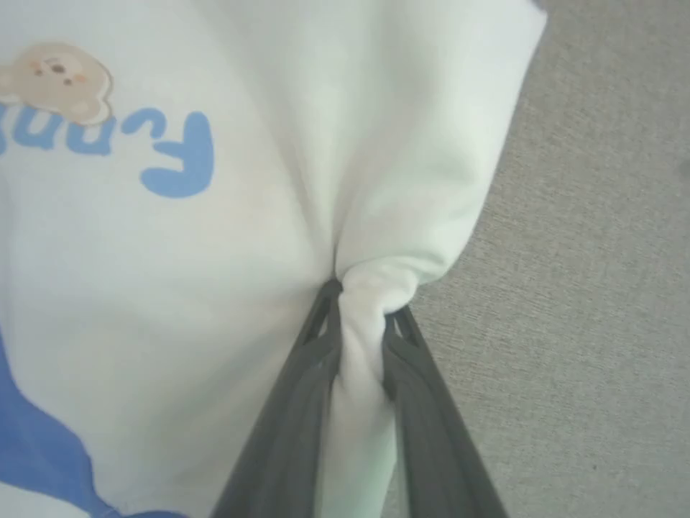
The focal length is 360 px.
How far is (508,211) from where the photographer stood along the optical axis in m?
0.160

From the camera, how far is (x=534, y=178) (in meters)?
0.161

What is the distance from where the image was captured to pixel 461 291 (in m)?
0.158

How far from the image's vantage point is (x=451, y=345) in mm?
159

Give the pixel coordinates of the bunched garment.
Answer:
(100, 273)
